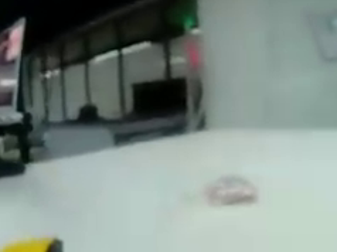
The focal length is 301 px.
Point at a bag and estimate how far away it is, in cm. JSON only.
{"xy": [230, 191], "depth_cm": 40.0}
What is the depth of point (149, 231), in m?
0.313
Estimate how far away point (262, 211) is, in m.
0.349
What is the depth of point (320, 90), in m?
2.572
